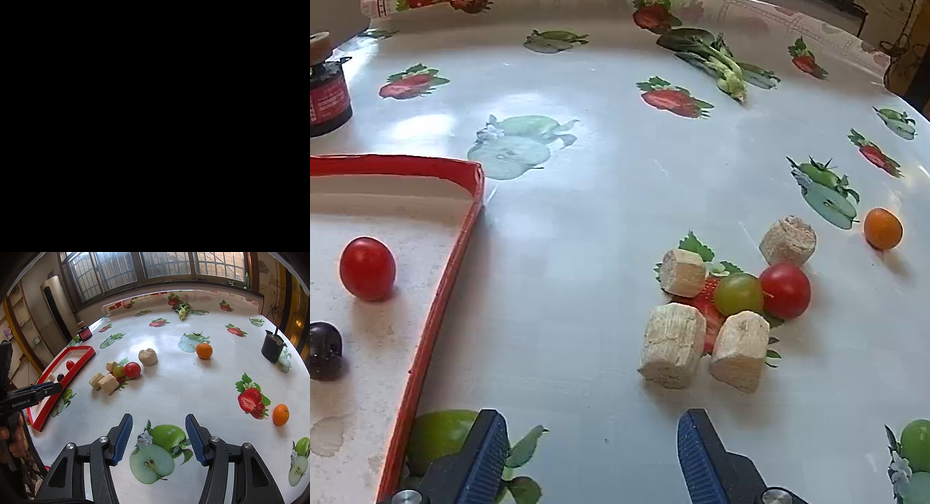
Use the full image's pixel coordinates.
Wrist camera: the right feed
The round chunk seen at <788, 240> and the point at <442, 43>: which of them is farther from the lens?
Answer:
The point at <442, 43>, it's more distant.
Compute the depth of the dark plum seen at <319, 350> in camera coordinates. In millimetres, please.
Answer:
The dark plum seen at <319, 350> sits about 147 millimetres away.
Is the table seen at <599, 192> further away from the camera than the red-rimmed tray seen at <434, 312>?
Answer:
yep
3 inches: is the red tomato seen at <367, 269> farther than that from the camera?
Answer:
yep
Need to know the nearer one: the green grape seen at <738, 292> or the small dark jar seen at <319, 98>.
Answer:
The green grape is in front.
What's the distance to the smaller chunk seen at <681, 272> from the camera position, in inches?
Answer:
The depth is 8.6 inches.
